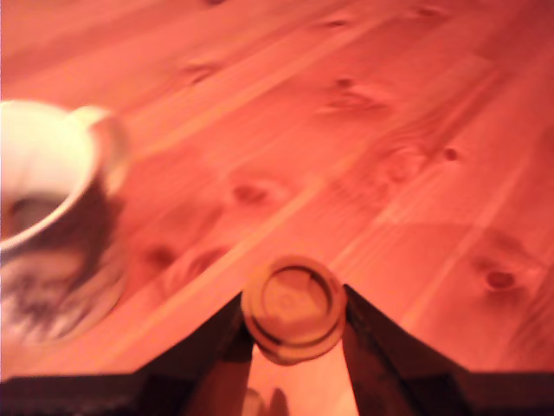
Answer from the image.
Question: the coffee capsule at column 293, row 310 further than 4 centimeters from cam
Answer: yes

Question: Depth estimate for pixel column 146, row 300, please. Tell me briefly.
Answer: 20.8 centimeters.

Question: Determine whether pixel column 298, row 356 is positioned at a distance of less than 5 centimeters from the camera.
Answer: no

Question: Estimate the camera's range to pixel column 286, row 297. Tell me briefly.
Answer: It's about 11.0 centimeters away.

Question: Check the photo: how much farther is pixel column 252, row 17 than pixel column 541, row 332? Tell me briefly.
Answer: 16.9 centimeters farther.

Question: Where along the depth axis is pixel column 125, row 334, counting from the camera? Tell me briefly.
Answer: It's 19.6 centimeters away.

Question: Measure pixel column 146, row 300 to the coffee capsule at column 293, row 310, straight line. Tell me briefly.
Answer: ~12.6 centimeters

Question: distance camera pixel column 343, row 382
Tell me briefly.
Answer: Roughly 19.3 centimeters.

